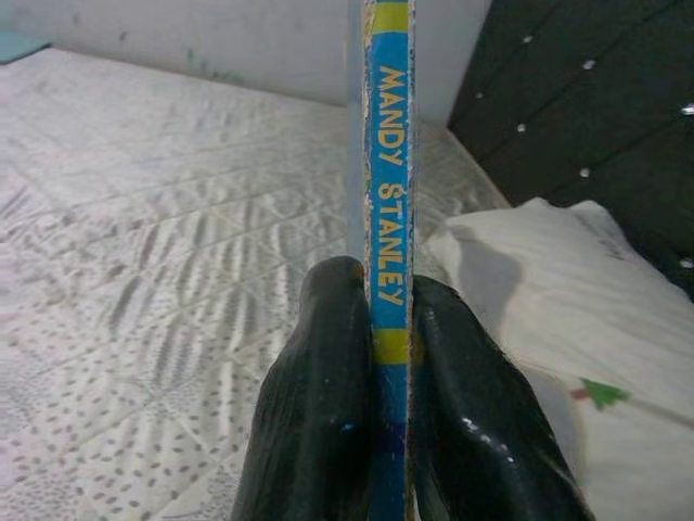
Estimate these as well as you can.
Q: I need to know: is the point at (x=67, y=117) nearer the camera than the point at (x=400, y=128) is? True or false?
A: False
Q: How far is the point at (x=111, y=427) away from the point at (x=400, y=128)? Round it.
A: 50 cm
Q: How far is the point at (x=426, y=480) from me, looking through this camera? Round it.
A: 7 cm
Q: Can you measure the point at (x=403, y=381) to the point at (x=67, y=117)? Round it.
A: 114 cm
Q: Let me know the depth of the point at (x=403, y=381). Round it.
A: 7 cm
